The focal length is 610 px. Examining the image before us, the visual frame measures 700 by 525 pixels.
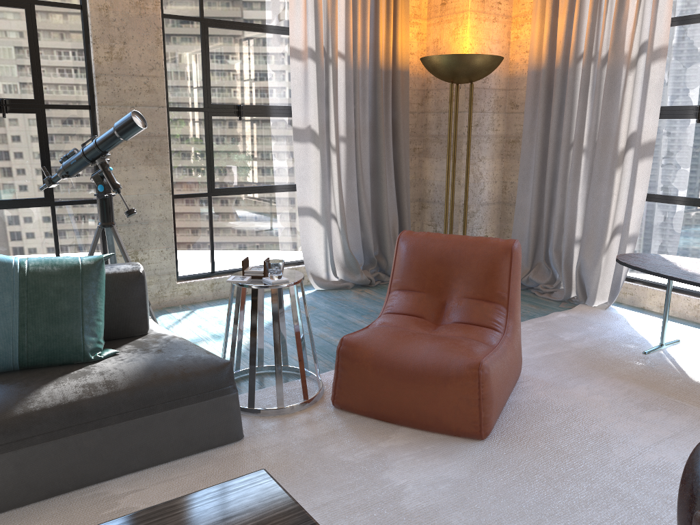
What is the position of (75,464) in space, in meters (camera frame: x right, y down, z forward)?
(-1.00, 0.74, 2.22)

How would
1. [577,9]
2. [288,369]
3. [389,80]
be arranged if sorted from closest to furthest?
[288,369], [577,9], [389,80]

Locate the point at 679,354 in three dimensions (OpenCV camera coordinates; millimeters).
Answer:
(1966, 549, 3620)

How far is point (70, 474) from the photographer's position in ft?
7.25

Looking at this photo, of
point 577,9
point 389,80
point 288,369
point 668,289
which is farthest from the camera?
point 389,80

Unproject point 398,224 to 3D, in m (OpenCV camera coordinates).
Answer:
(0.43, -0.34, 5.36)

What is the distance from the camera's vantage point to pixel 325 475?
2.34m

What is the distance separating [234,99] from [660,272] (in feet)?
10.3

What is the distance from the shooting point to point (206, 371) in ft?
8.19

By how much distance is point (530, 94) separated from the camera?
16.3 feet

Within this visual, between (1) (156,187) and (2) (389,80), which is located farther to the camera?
(2) (389,80)

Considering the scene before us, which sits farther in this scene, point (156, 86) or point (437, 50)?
point (437, 50)

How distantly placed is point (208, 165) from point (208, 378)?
2447mm

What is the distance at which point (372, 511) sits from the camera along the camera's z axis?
2.12m

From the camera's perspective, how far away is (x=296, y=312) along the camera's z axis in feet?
9.41

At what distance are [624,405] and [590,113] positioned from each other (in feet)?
7.94

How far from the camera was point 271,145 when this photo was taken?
4829 mm

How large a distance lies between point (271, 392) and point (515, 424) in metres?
1.20

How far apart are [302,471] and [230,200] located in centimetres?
279

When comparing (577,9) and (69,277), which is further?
(577,9)

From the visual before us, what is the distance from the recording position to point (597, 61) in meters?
4.45

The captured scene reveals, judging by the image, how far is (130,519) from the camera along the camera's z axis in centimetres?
158

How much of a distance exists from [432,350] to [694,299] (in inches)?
100
